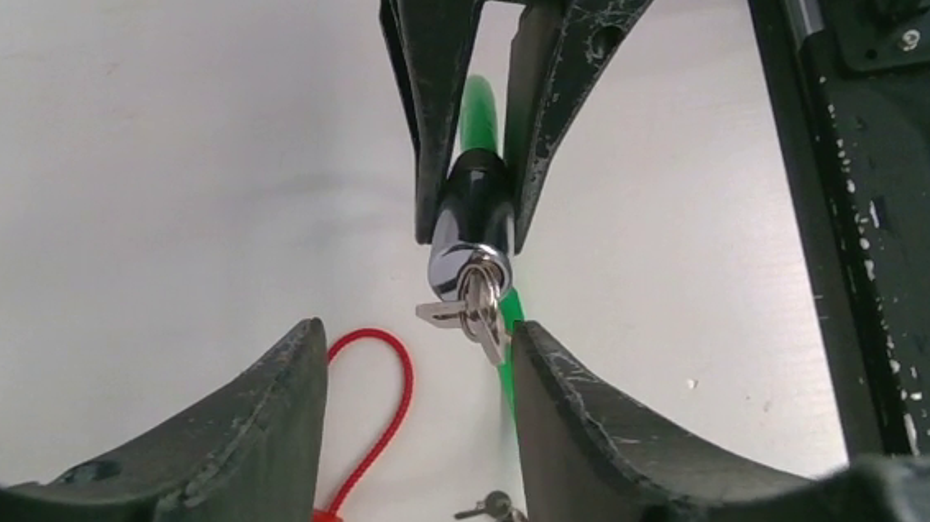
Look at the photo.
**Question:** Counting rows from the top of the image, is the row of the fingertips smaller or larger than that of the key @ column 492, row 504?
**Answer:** The row number is smaller for the fingertips.

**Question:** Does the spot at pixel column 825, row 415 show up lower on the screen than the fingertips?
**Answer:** Yes.

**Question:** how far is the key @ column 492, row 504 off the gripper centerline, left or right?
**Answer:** 1.5 inches to the right to line up with the key @ column 492, row 504.

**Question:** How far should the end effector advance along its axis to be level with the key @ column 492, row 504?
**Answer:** About 2.3 inches along the axis.

